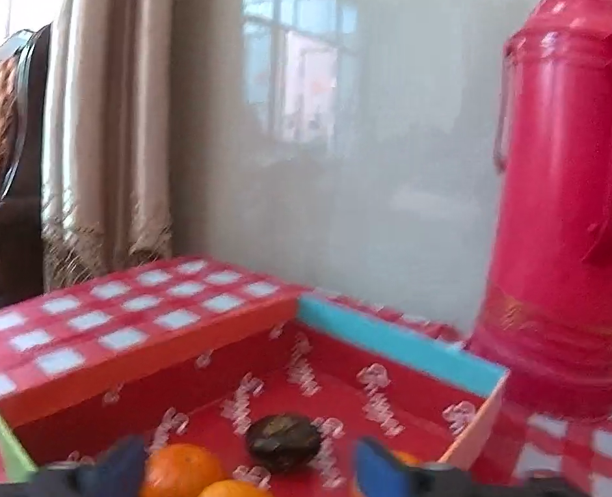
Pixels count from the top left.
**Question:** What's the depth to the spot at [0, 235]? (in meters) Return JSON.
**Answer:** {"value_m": 0.686}

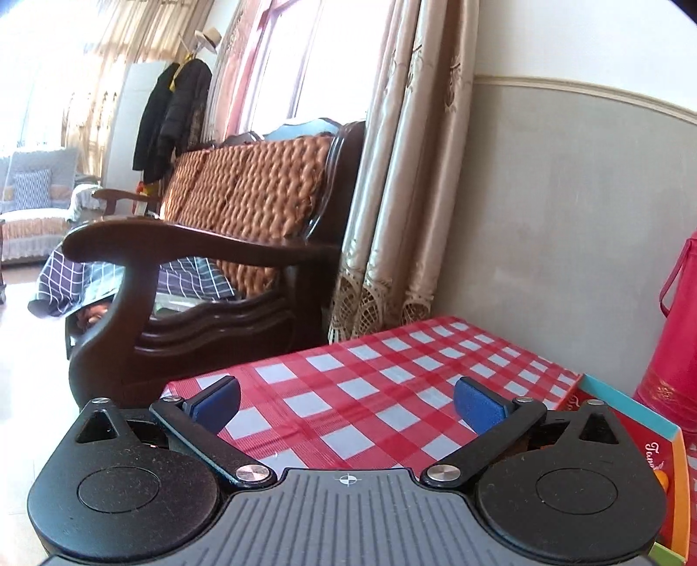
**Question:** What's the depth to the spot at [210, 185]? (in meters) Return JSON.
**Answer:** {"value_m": 1.221}

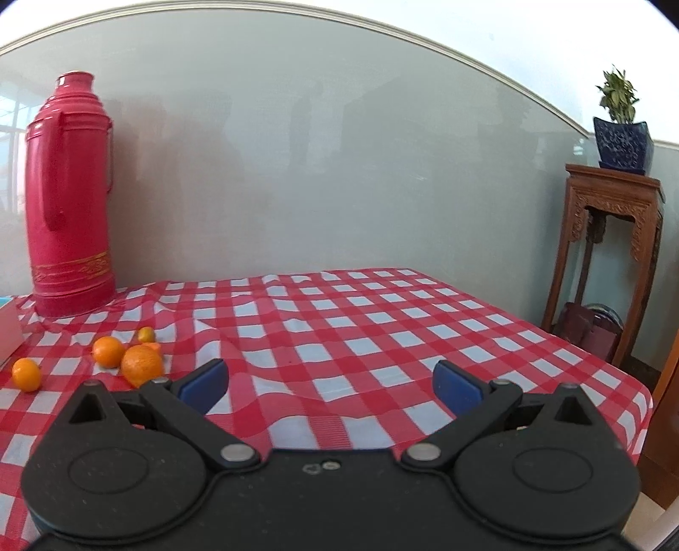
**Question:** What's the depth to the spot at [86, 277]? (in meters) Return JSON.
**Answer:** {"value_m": 0.355}

